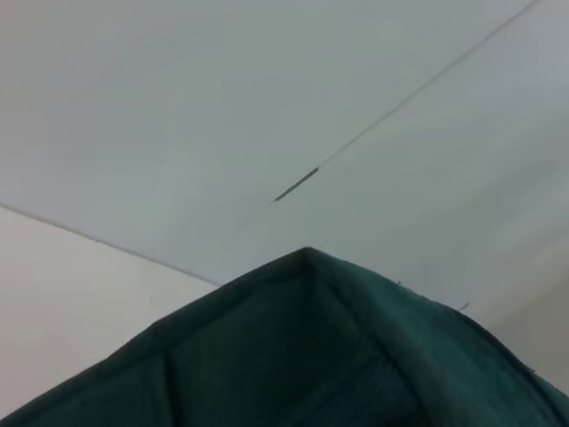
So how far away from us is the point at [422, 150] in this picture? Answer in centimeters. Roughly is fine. 76 cm
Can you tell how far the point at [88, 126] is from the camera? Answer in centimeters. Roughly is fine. 49 cm
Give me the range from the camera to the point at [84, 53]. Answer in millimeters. 438 mm
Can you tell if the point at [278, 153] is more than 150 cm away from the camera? no
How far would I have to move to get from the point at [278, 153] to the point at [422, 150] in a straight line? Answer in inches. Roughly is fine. 7 in
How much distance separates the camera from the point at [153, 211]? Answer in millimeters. 611 mm
